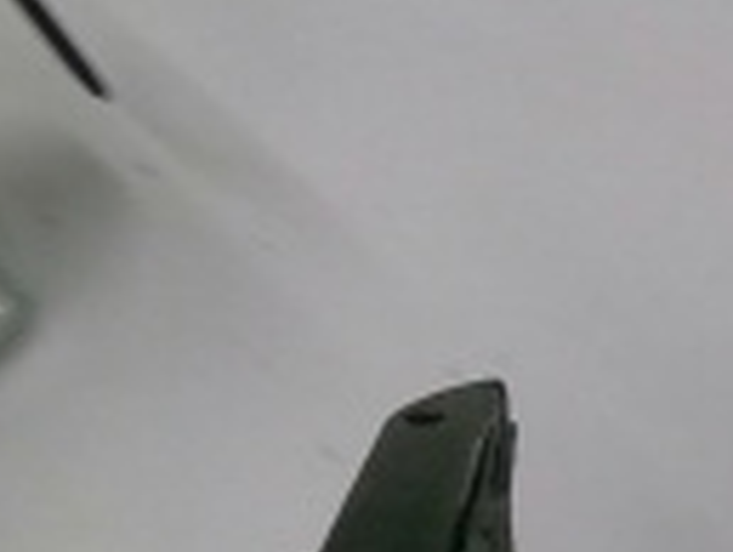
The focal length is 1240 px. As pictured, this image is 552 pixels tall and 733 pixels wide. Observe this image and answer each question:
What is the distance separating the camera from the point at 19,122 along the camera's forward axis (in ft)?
0.998

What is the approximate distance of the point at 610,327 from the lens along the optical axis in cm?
23.6

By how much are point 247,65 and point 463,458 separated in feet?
0.727

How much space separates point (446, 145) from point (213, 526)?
9.7cm

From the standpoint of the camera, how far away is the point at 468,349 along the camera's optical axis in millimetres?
240

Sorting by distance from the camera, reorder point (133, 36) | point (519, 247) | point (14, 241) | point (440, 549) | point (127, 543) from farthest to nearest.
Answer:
1. point (133, 36)
2. point (14, 241)
3. point (519, 247)
4. point (127, 543)
5. point (440, 549)

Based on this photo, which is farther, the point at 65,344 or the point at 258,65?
the point at 258,65

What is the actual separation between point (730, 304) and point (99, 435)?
123mm

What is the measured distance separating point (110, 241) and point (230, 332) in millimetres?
38

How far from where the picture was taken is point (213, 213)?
276 mm

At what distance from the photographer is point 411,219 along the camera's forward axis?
0.864 ft

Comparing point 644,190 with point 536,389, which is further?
point 644,190

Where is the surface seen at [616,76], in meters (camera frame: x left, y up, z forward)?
(-0.056, 0.045, 0.276)

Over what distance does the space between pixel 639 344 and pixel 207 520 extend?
86 mm

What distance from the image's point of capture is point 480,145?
0.272 metres

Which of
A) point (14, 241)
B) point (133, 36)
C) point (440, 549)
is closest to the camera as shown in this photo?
point (440, 549)

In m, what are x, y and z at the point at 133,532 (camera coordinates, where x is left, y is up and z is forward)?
(0.040, -0.046, 0.232)

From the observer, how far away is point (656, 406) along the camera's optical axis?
22.4 centimetres

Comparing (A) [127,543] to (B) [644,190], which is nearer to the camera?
(A) [127,543]

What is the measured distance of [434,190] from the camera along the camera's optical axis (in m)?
0.267

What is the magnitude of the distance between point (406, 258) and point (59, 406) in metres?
0.072

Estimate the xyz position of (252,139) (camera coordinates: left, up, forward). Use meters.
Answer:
(0.023, 0.029, 0.287)

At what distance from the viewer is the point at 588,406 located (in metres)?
0.227
